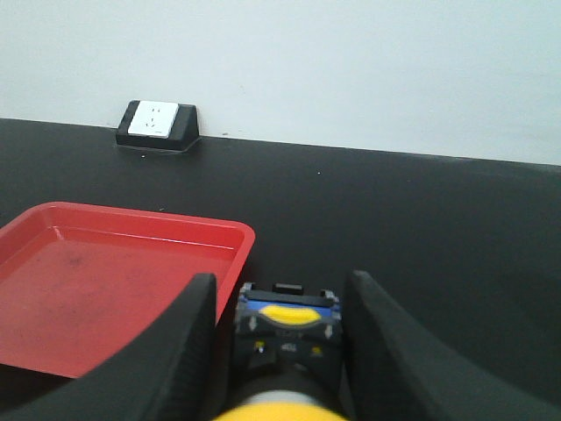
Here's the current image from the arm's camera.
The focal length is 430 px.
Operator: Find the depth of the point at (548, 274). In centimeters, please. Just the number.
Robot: 53.9
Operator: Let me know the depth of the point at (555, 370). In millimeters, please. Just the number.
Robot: 417
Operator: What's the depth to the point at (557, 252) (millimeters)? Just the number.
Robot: 580
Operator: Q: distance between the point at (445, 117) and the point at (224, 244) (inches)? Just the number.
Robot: 19.6
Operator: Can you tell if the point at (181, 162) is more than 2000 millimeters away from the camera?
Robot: no
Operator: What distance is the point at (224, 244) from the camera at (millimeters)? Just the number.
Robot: 582
